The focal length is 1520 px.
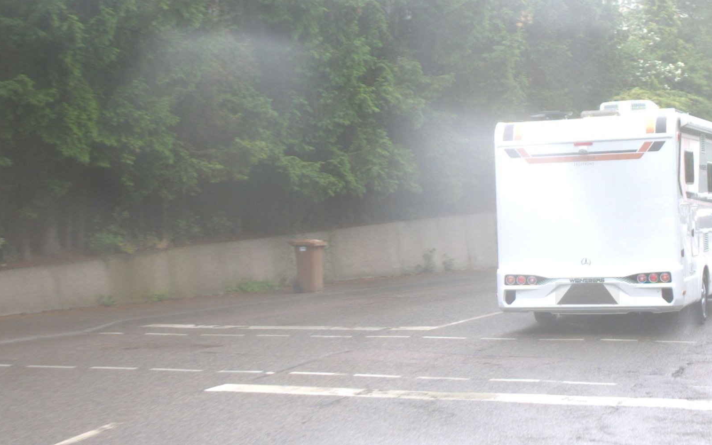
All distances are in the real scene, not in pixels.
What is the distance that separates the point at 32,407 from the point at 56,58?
31.8 feet

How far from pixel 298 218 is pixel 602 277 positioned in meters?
13.1

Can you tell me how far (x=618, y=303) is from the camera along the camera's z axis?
17.6 metres

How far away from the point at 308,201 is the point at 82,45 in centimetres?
991

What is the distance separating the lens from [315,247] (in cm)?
2674

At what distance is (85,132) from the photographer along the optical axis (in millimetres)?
21525

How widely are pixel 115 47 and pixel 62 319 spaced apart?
12.8ft

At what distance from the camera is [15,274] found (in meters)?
21.5

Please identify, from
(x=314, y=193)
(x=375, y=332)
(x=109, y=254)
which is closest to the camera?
(x=375, y=332)

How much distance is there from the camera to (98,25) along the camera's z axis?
74.0ft

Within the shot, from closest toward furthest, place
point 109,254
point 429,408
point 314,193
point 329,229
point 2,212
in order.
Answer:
point 429,408, point 2,212, point 109,254, point 314,193, point 329,229

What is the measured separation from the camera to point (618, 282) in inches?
693

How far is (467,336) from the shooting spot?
18.3 metres

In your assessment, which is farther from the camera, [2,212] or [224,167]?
[224,167]

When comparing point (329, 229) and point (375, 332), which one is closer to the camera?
point (375, 332)

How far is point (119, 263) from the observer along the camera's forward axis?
23993 millimetres

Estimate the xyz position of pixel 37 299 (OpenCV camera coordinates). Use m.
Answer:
(-4.60, 1.11, 21.90)

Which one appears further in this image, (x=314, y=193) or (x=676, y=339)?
(x=314, y=193)

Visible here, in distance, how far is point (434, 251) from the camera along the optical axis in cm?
3395

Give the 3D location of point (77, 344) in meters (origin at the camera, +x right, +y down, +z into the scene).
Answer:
(-3.32, 1.45, 18.08)

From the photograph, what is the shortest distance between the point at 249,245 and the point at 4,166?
7555 mm

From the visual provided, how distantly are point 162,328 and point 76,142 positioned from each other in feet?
9.92

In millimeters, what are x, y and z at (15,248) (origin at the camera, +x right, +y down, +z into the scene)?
(-4926, 377, 21953)
